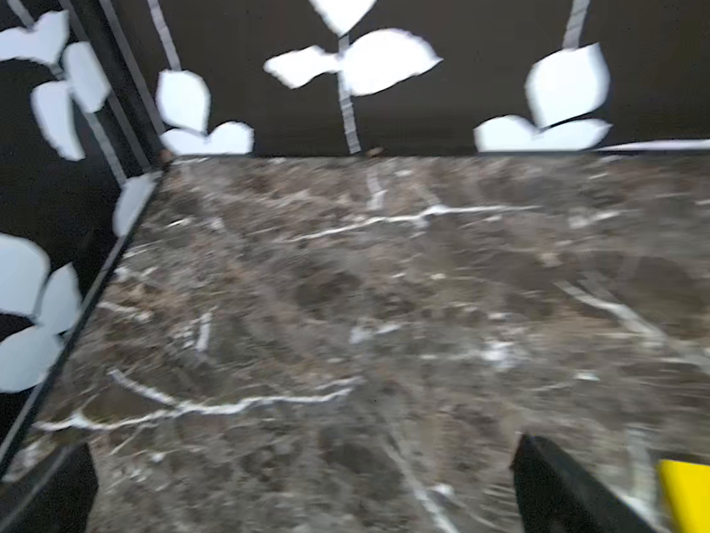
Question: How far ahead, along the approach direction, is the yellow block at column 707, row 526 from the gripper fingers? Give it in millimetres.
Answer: 88 mm ahead.

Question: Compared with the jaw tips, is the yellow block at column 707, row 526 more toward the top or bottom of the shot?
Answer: The yellow block at column 707, row 526 is nearer the bottom of the shot than the jaw tips.

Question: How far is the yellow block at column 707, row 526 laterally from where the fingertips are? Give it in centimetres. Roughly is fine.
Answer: It comes to 24 cm to the right.

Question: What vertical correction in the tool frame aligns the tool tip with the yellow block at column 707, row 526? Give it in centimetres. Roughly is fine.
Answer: Go 18 cm down.

